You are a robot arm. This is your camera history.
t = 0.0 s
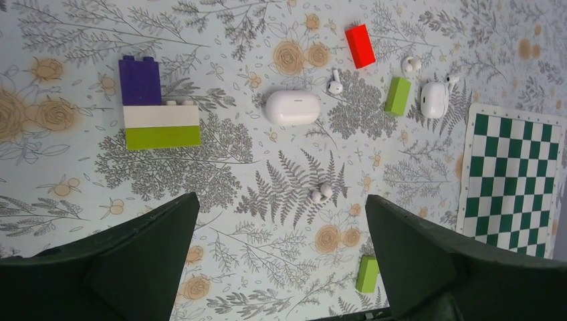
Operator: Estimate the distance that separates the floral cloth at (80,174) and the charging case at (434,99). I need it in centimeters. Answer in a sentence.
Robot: Between the floral cloth at (80,174) and the charging case at (434,99), the distance is 44.8 cm.
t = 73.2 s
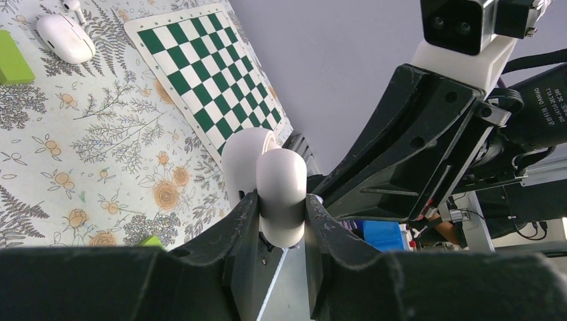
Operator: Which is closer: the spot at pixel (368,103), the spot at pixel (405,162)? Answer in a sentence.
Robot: Between the spot at pixel (368,103) and the spot at pixel (405,162), the one more in the foreground is the spot at pixel (405,162).
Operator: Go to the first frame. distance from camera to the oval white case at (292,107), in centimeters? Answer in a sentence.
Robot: The image puts the oval white case at (292,107) at a depth of 32.2 cm.
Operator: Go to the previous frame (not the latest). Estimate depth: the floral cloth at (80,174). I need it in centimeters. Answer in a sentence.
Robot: The floral cloth at (80,174) sits 26.4 cm from the camera.
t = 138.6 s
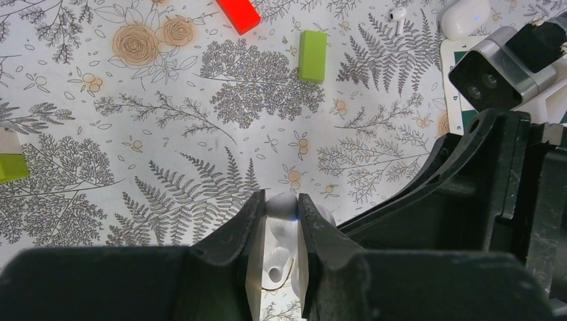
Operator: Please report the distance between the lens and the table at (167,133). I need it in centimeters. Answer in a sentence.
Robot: The range from the camera to the table at (167,133) is 27.6 cm.
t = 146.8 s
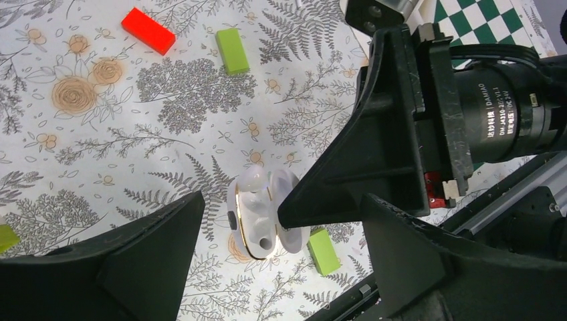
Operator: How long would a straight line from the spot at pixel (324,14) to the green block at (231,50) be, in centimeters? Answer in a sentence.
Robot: The green block at (231,50) lies at a distance from the spot at pixel (324,14) of about 14.5 cm.
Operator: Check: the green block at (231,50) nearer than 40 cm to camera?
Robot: Yep.
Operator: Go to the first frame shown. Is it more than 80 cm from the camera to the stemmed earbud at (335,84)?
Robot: Nope.
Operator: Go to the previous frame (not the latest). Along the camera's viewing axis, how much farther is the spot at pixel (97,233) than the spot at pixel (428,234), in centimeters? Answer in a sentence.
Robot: The front-to-back separation from the spot at pixel (428,234) back to the spot at pixel (97,233) is 12.1 cm.
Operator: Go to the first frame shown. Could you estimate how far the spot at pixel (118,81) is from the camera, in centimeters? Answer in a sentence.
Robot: The camera is separated from the spot at pixel (118,81) by 27.0 cm.
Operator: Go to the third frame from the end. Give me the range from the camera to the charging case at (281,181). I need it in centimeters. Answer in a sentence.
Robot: The charging case at (281,181) appears at a camera distance of 12.6 cm.
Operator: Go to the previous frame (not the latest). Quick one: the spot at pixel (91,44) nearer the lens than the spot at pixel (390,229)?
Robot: Nope.
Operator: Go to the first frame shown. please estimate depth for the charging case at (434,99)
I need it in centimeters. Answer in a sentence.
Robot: In camera coordinates, the charging case at (434,99) has a depth of 41.7 cm.
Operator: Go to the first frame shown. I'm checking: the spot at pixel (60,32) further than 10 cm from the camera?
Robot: Yep.
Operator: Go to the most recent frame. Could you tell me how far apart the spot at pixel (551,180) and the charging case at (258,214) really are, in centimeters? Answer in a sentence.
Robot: The segment joining the spot at pixel (551,180) and the charging case at (258,214) has a length of 54.1 cm.
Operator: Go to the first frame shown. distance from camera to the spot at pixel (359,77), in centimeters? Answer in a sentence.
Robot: The distance between the lens and the spot at pixel (359,77) is 38.4 cm.
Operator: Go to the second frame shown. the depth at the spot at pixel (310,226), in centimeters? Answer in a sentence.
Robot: From the lens, the spot at pixel (310,226) is about 10.5 cm away.
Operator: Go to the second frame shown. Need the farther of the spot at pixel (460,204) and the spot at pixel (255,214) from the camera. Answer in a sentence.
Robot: Given the spot at pixel (460,204) and the spot at pixel (255,214), the farther one from the lens is the spot at pixel (460,204).
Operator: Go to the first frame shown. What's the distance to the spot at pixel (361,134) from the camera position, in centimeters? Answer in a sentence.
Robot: The camera sees the spot at pixel (361,134) at a depth of 39.5 cm.
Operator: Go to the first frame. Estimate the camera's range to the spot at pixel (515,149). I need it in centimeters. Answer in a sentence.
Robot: The spot at pixel (515,149) has a depth from the camera of 55.4 cm.
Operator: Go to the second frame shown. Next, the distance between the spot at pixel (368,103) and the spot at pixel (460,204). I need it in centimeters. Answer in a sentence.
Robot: As the crow flies, the spot at pixel (368,103) to the spot at pixel (460,204) is 55.1 cm.
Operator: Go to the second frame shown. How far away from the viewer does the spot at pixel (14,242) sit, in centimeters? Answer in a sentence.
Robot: The spot at pixel (14,242) lies at roughly 25.2 cm from the camera.
